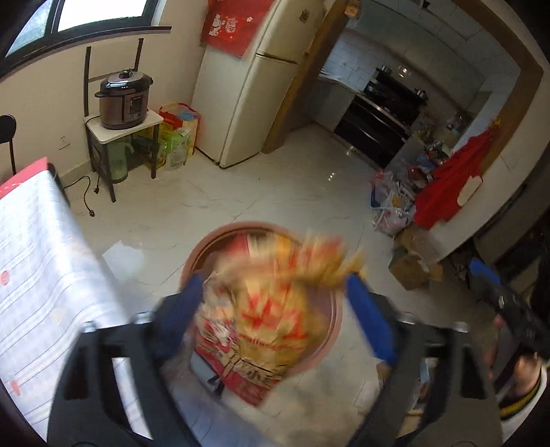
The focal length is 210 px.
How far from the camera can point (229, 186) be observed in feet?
4.708

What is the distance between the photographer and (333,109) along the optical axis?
2623 mm

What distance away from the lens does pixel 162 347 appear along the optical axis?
65 millimetres

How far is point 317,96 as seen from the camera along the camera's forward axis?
2242 millimetres

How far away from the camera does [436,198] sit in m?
1.256

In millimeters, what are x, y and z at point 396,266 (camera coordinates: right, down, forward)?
(990, 379, 1495)

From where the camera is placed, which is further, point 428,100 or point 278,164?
point 428,100

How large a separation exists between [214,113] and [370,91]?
8.126 ft

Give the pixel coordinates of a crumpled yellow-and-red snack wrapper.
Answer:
(261,326)

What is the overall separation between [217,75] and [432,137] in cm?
295.0

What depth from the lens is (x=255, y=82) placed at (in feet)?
3.436

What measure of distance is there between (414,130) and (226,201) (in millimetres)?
2931

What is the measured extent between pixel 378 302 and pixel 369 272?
153.0 cm

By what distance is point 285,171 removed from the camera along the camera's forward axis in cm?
180.6

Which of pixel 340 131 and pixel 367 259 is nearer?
pixel 367 259

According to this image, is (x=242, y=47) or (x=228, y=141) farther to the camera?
(x=228, y=141)

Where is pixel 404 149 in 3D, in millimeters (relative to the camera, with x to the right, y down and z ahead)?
(1739, -954, 2348)

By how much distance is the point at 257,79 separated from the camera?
1.034 metres
